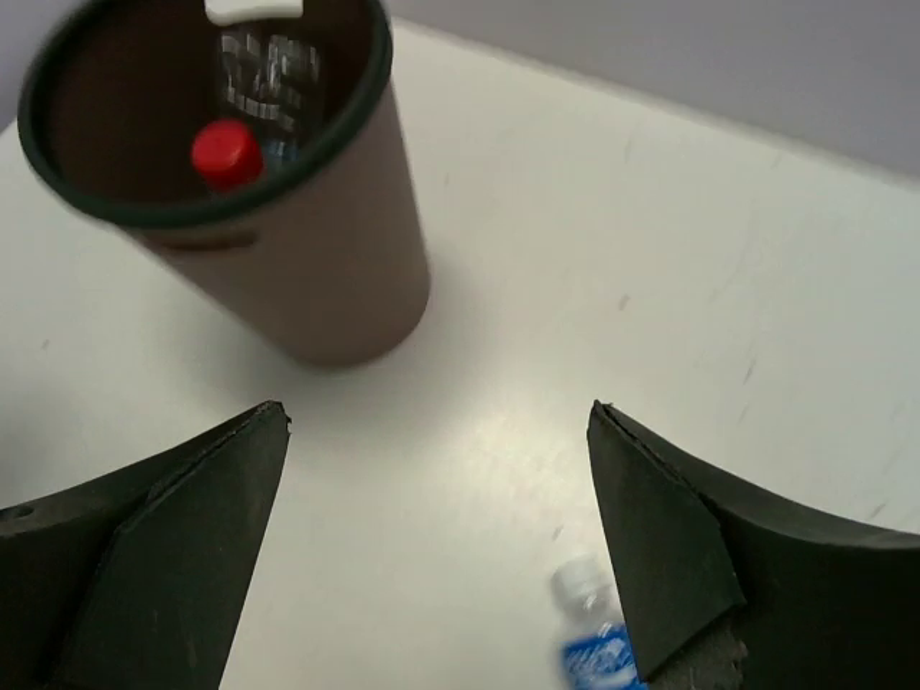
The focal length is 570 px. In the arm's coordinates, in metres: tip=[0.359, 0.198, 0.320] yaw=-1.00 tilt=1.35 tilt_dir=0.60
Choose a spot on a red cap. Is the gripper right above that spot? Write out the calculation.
Red cap: pixel (224, 150)
Spot straight below the gripper: (489, 554)
Error right in the image ≈ -0.120 m
Error up in the image ≈ 0.164 m
Image right, in the arm's axes = (cos(yaw), sin(yaw)) = (cos(-1.00), sin(-1.00)) = (0.540, -0.841)
Image up, in the arm's axes = (-sin(yaw), cos(yaw)) = (0.841, 0.540)
Move = error right * image right + error up * image up = -0.120 * (0.540, -0.841) + 0.164 * (0.841, 0.540) = (0.073, 0.189) m
Goal = tip + move = (0.359, 0.198) + (0.073, 0.189) = (0.432, 0.387) m
Distance to move = sqrt(0.073^2 + 0.189^2) = 0.203 m
Lined up (within 0.02 m)? 0.203 >= 0.02, so no
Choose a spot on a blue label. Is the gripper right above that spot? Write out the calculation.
Blue label: pixel (598, 661)
Spot straight below the gripper: (489, 554)
Error right in the image ≈ 0.065 m
Error up in the image ≈ -0.067 m
Image right, in the arm's axes = (cos(yaw), sin(yaw)) = (cos(-1.00), sin(-1.00)) = (0.540, -0.841)
Image up, in the arm's axes = (-sin(yaw), cos(yaw)) = (0.841, 0.540)
Move = error right * image right + error up * image up = 0.065 * (0.540, -0.841) + (-0.067) * (0.841, 0.540) = (-0.021, -0.091) m
Goal = tip + move = (0.359, 0.198) + (-0.021, -0.091) = (0.338, 0.107) m
Distance to move = sqrt((-0.021)^2 + (-0.091)^2) = 0.093 m
Lined up (within 0.02 m)? 0.093 >= 0.02, so no
